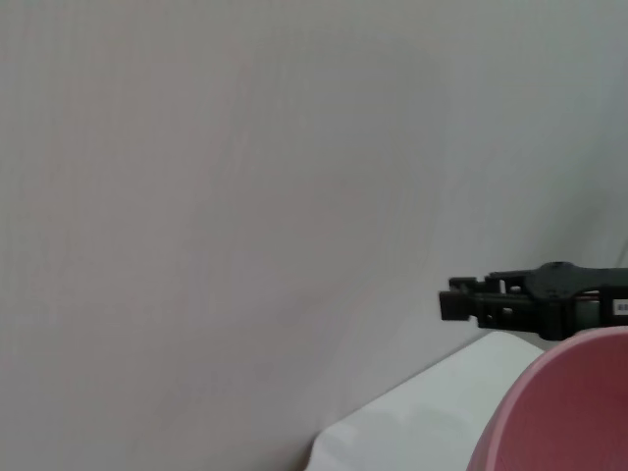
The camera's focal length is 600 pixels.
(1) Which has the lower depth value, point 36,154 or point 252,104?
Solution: point 36,154
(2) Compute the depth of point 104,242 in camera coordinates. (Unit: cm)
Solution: 27.6
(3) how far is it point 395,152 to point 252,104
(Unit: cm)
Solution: 15.2
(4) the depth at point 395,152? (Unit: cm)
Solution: 43.0
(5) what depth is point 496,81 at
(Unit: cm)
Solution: 49.8
